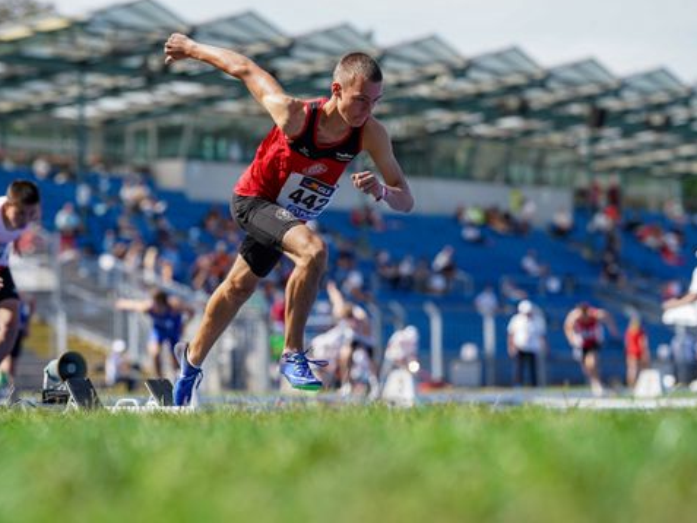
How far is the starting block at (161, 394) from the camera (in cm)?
1061.7
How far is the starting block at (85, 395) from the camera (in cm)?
998.4
